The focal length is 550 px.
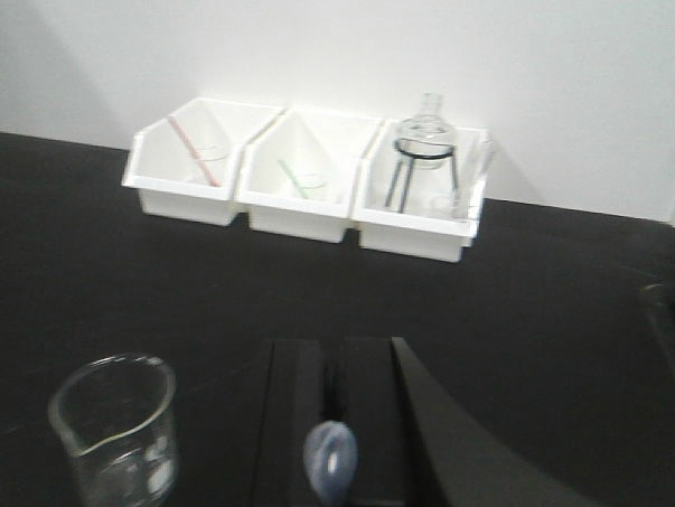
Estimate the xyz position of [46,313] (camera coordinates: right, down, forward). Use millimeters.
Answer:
(-318, 66, 608)

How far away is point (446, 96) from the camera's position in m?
0.832

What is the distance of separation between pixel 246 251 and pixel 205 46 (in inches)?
14.74

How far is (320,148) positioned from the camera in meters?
0.904

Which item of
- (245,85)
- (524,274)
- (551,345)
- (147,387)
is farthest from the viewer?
(245,85)

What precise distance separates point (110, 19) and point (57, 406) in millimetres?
737

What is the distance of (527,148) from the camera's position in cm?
84.4

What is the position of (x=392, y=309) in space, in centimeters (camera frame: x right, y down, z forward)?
(6.4, 6.5, 64.2)

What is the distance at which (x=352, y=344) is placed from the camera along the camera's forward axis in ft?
0.383

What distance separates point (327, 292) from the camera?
26.12 inches

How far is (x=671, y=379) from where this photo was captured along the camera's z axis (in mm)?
564

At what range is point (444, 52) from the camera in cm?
79.9

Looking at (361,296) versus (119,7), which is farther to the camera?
(119,7)

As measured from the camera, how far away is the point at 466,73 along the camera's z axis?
31.80 inches

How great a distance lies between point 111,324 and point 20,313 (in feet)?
0.338

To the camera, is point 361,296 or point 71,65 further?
point 71,65

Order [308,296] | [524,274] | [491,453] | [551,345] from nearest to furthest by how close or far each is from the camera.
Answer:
[491,453] → [551,345] → [308,296] → [524,274]

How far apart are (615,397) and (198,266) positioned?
48.4cm

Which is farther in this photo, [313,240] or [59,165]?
[59,165]

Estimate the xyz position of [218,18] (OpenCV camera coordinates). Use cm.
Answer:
(-18.5, -36.8, 85.1)

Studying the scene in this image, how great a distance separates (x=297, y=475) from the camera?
8.2 centimetres

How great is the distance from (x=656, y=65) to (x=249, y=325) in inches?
25.05

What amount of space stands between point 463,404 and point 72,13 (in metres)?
0.867
